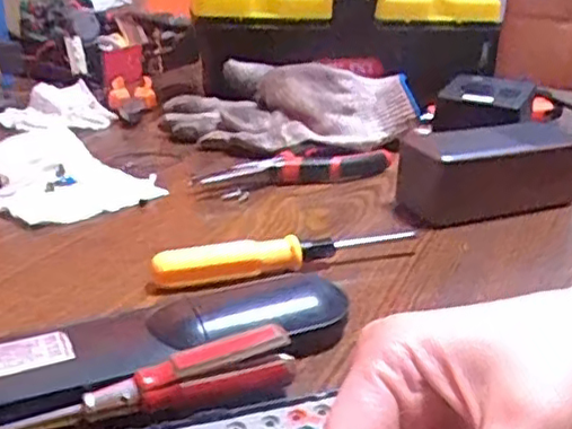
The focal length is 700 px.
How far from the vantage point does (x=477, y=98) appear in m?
0.587

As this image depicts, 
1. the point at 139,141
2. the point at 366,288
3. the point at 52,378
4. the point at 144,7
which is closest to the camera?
the point at 52,378

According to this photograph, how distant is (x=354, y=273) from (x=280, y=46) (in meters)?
0.278

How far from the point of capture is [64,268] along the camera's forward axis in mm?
405

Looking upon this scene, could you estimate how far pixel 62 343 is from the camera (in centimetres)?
30.6

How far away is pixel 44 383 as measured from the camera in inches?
11.25

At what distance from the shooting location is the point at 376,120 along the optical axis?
60.3 centimetres

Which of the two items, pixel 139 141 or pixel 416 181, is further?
pixel 139 141

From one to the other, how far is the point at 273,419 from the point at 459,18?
491 mm

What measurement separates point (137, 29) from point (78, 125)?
24.7 centimetres

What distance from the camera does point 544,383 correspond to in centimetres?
18.7

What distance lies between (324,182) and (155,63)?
345 millimetres

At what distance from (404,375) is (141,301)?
0.700ft

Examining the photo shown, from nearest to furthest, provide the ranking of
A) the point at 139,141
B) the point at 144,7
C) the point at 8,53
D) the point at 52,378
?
1. the point at 52,378
2. the point at 139,141
3. the point at 8,53
4. the point at 144,7

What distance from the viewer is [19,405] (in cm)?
27.9

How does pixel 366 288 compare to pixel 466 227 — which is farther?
pixel 466 227

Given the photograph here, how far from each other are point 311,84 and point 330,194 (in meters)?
0.136

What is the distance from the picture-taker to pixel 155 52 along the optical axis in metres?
0.782

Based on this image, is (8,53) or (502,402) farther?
(8,53)

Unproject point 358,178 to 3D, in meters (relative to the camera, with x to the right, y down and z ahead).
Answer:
(0.056, -0.028, 0.546)

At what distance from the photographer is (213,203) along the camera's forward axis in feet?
1.654

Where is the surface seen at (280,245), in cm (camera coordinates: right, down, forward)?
(-0.3, 1.8, 40.0)

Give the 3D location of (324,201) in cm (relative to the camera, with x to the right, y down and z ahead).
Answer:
(2.8, -0.9, 50.8)
